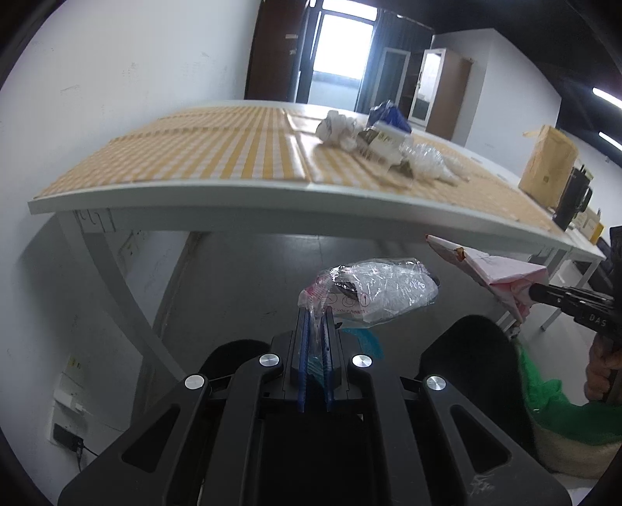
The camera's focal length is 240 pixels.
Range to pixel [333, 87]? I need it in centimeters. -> 300.5 centimeters.
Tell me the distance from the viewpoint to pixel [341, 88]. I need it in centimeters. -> 302.5 centimeters.
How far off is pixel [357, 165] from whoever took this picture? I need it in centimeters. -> 30.3 centimeters.
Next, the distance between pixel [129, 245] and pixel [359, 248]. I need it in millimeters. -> 1165 millimeters.
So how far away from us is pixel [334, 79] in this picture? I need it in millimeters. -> 2920 millimeters.
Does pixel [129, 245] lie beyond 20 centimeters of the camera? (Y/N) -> Y.
